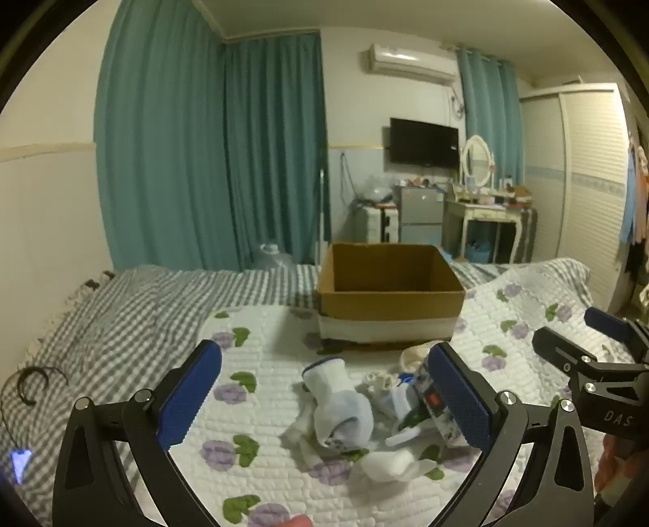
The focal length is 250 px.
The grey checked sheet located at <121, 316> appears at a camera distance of 368 mm.
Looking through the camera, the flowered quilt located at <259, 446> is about 229 mm away.
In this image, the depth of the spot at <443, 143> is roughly 1892 mm.
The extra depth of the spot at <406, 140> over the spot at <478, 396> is 1835 mm.
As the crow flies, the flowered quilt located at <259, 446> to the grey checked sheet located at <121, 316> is 369 mm.
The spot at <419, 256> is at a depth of 472 mm.
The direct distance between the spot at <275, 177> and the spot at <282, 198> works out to 203 mm.
